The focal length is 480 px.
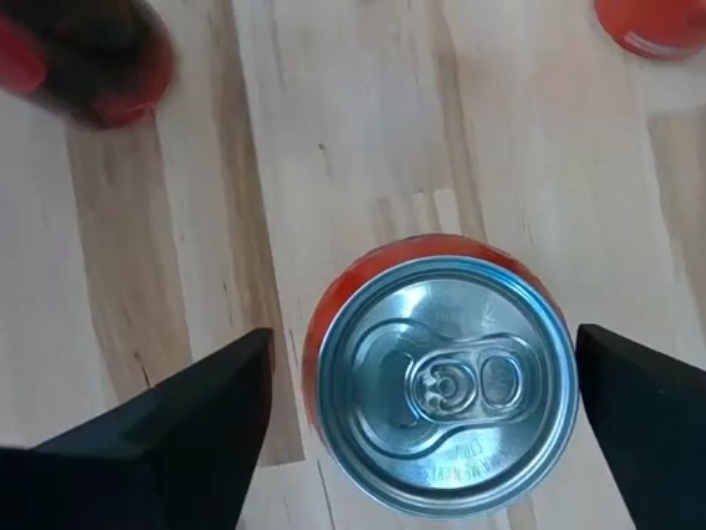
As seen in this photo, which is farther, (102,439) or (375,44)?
(375,44)

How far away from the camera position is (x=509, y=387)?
96 millimetres

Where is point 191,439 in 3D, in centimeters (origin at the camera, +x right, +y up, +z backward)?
(-2.3, -2.5, -7.0)

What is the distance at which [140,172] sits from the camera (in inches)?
9.02

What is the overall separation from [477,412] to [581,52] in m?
0.193

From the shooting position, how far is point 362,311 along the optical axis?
0.100 metres

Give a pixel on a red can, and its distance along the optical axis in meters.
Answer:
(443, 384), 0.097 meters

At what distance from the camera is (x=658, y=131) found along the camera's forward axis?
21.2 centimetres

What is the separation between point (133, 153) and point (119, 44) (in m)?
0.055

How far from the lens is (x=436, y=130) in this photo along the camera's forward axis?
0.220 m

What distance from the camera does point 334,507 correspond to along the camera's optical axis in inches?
8.64

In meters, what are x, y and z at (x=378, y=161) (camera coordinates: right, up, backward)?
(0.012, 0.048, -0.221)

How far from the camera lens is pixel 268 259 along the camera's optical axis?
0.224 meters

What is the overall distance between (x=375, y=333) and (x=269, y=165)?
0.146 metres

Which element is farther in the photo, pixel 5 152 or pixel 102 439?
pixel 5 152

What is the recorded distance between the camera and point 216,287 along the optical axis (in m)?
0.226

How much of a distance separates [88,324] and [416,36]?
204 mm
